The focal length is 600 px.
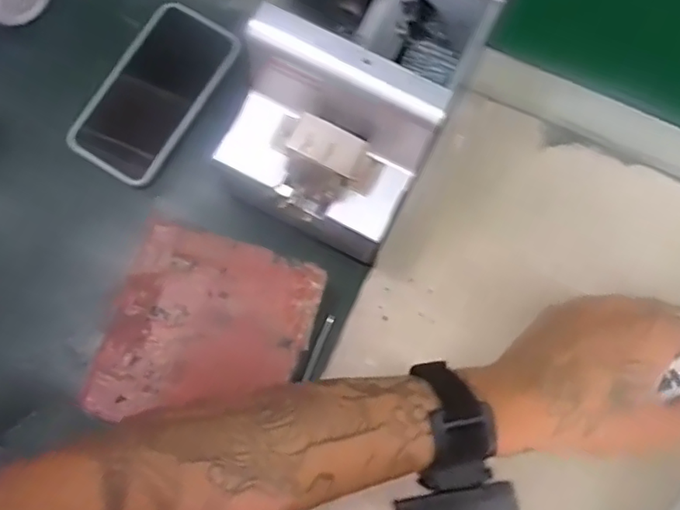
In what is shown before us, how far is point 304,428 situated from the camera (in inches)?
12.44

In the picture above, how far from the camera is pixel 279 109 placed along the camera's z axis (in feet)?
1.309

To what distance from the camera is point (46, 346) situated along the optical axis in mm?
444

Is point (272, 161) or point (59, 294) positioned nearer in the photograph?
point (272, 161)

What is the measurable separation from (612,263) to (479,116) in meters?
0.151

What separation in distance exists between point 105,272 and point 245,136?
0.164 metres

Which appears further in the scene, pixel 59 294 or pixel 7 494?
pixel 59 294

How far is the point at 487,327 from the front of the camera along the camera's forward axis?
1.534ft

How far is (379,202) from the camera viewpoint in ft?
1.277

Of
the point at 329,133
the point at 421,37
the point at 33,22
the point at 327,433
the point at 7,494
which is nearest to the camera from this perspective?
the point at 7,494

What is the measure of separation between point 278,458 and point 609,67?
487mm

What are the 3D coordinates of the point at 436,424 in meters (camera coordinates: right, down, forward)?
(0.052, 0.092, 0.330)

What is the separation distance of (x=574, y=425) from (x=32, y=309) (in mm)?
386

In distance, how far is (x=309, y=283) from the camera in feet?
1.351

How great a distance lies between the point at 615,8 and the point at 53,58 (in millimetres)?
491

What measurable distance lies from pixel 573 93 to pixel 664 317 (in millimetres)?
188

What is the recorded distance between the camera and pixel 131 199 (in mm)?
457

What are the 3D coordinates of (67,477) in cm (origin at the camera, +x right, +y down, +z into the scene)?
(-12.6, 10.3, 26.9)

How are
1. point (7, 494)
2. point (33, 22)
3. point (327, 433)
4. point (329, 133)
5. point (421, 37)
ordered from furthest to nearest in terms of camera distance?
1. point (33, 22)
2. point (421, 37)
3. point (329, 133)
4. point (327, 433)
5. point (7, 494)

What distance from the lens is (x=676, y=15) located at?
56.8 centimetres

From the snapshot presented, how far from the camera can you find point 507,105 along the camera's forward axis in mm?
467

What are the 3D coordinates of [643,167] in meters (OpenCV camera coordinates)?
(0.228, -0.066, 0.475)

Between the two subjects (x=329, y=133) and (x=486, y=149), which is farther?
(x=486, y=149)
